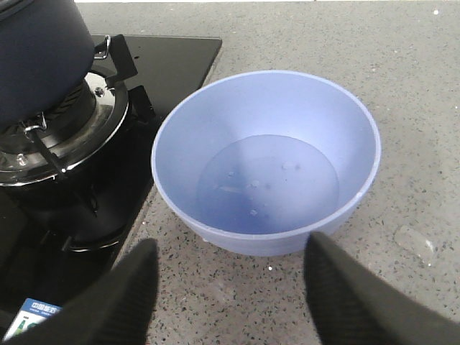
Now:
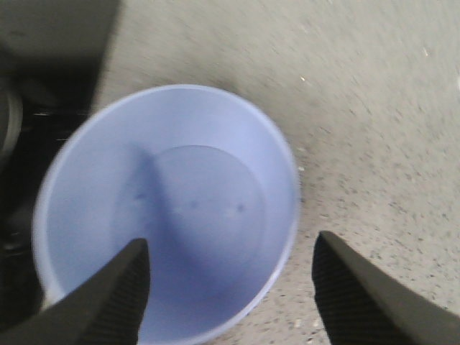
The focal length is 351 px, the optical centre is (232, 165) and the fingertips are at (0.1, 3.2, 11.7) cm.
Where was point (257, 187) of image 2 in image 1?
[332, 171]
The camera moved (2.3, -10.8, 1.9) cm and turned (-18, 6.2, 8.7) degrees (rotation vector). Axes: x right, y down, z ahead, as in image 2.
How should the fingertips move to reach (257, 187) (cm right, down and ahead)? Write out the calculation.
In image 1: (332, 171)
Lens distortion: small
Corrected for the turn = (332, 171) rotated by (18, -6.2, -8.7) degrees = (287, 46)
Shift in y = 46 - 187 = -141 px
Pixels from centre = 46 - 165 = -119 px
Depth = (focal length * move down - pixels from centre * move ahead) / shift = (351 * (-10.8) - (-119) * 1.9) / (-141) = (-3790.8 - (-226.1)) / (-141) = -3564.7 / (-141) = 25.3 cm
Right of the camera = (x - centre x) * depth / focal length = (257 - 232) * 25.3 / 351 = 1.8 cm
Down from the camera = (y - centre y) * depth / focal length = (187 - 165) * 25.3 / 351 = 1.6 cm
Offset = (right, down, depth) - fingertips = (1.8, 1.6, 25.3) - (0.1, 3.2, 11.7) = (1.7, -1.6, 13.6) cm
Is that point where the fingertips would close? no
